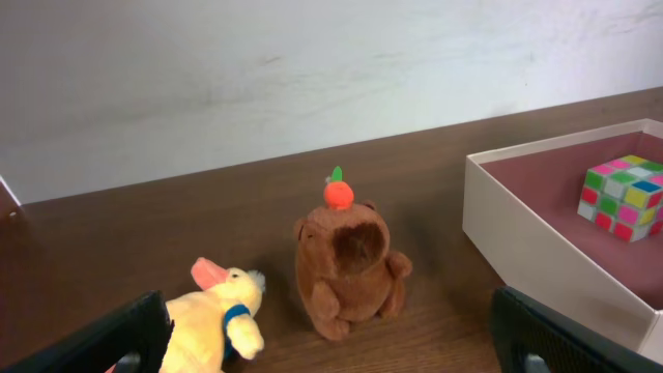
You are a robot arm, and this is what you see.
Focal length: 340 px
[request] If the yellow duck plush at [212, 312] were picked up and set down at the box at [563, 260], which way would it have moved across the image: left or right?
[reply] right
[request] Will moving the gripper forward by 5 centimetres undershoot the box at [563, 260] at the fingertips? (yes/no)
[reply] Yes
